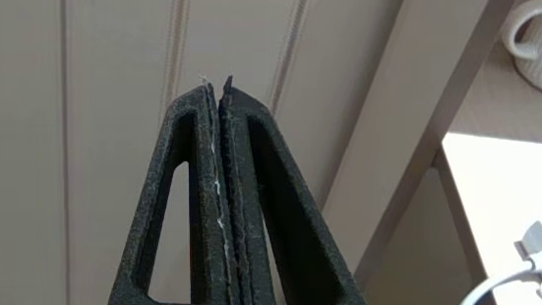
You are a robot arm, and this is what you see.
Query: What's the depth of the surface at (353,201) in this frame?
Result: Somewhere near 28.6 inches.
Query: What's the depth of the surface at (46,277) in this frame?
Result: Somewhere near 38.5 inches.
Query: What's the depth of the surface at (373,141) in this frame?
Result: Somewhere near 26.5 inches.
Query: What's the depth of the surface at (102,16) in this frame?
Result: Somewhere near 24.9 inches.
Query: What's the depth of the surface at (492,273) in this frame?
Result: Somewhere near 18.5 inches.
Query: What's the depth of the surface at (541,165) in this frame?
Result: Somewhere near 22.4 inches.
